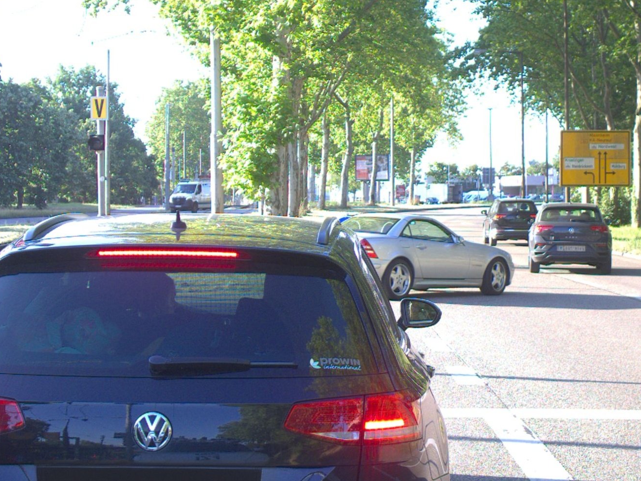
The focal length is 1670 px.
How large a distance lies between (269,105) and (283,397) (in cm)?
3657

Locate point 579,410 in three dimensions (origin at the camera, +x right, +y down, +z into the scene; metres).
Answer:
(1.89, 1.23, 12.16)

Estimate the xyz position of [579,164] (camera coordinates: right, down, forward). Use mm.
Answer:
(10467, -3054, 67344)

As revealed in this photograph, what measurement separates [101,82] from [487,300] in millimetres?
7591

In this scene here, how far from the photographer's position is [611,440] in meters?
10.7

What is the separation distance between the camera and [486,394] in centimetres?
1313

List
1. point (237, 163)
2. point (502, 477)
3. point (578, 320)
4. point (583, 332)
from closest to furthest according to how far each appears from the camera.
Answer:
point (502, 477) → point (583, 332) → point (578, 320) → point (237, 163)

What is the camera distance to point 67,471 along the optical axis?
476 cm

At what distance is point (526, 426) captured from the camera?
1129 centimetres

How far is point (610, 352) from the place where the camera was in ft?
55.2

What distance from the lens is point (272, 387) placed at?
471 cm

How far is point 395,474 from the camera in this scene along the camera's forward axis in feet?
15.7

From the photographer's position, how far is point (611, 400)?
42.1ft

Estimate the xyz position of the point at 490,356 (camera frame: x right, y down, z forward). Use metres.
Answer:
(1.65, 1.12, 16.17)

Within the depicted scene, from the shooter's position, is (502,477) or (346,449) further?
(502,477)

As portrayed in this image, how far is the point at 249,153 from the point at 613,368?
26592 millimetres

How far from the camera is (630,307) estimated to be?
24.3 m

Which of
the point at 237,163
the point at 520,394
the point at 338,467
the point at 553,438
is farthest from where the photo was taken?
the point at 237,163

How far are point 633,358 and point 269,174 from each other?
982 inches

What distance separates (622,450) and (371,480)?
5.85m

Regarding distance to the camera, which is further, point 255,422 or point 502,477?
point 502,477

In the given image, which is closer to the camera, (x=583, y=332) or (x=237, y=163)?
(x=583, y=332)

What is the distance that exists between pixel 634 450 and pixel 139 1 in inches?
2257
